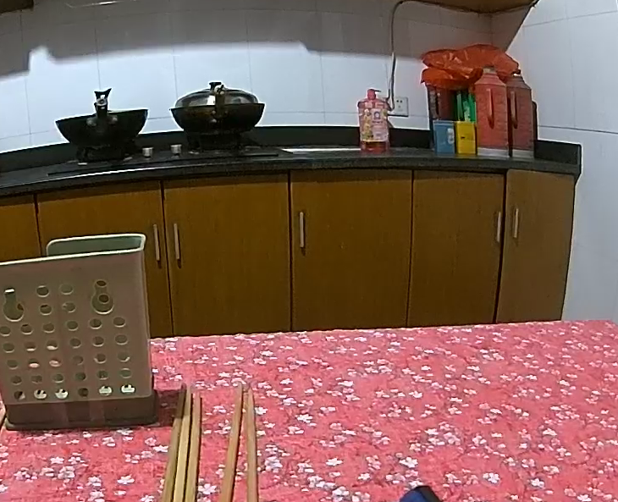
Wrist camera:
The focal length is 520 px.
1. What's the distance from my viewpoint to the red floral bench near (523, 442)? Report lengths in meters. Number only.
0.38
2. Does the beige perforated holder near (70, 340) lie farther from the camera than the spot at pixel (101, 134)?
Nope.
3. how far away is the red floral bench near (523, 442) from the beige perforated holder near (70, 340)
Report lengths in meters. Number only.
0.37
